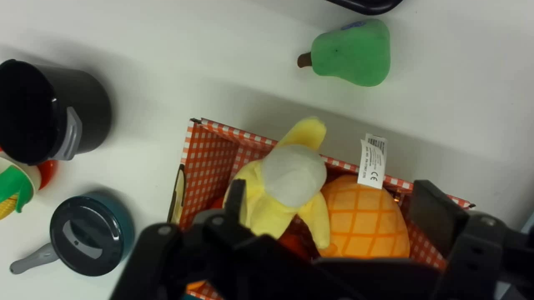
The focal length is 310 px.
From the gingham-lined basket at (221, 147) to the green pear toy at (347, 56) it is 16.7 centimeters.
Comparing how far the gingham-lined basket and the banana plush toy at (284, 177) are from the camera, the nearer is the banana plush toy.
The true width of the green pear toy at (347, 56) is 5.5 centimeters.
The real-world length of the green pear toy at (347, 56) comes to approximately 7.9 centimeters.
